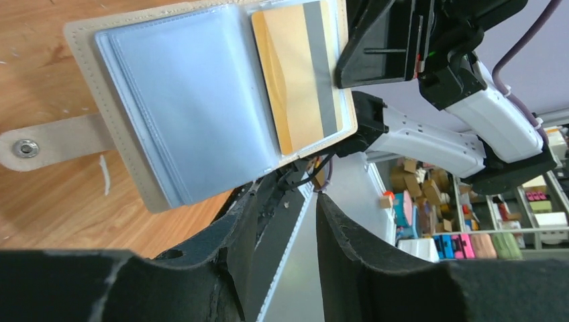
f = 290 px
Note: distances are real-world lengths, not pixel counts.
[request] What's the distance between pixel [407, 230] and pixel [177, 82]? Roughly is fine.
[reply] 4.0 m
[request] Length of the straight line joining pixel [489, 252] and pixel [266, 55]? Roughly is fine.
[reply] Roughly 4.5 m.
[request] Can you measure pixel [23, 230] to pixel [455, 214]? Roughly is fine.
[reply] Roughly 4.9 m.
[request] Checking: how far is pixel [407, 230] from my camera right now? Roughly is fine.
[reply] Depth: 3.7 m.
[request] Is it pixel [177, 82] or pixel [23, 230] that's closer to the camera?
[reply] Pretty sure it's pixel [177, 82].
